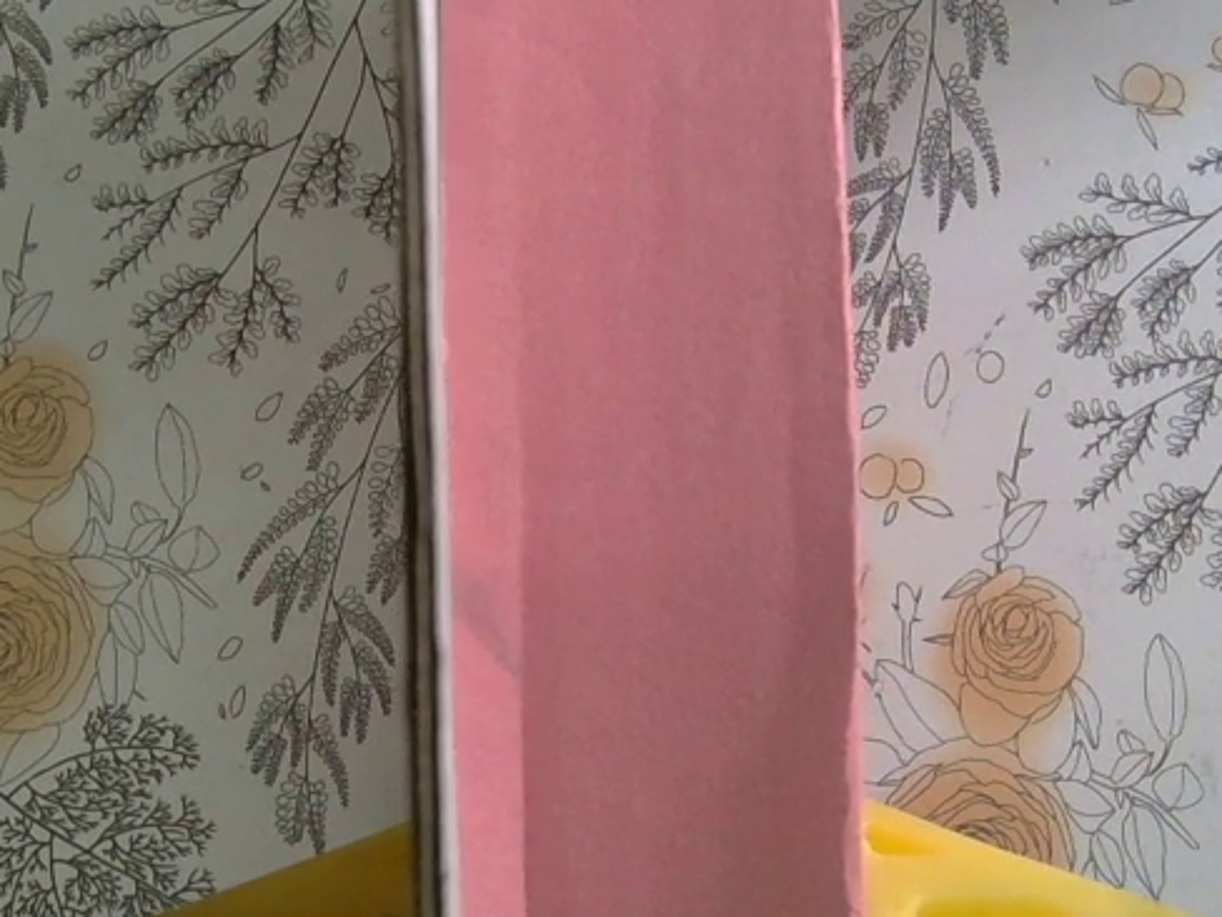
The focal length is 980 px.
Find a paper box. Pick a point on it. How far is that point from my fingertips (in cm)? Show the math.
Where the fingertips would meet: at (658, 847), depth: about 9.4 cm
Paper box: at (637, 439), depth: about 6.1 cm
Forward = object depth - fingertip depth = 6.1 - 9.4 = -3.3 cm
Right of the fingertips: about -0.2 cm
Down from the fingertips: about -3.8 cm
Distance = sqrt(forward^2 + right^2 + down^2) = sqrt((-3.3)^2 + (-0.2)^2 + (-3.8)^2) = 5.0 cm
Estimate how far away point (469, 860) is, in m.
0.06
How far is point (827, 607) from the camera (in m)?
0.06
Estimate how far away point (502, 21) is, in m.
0.06
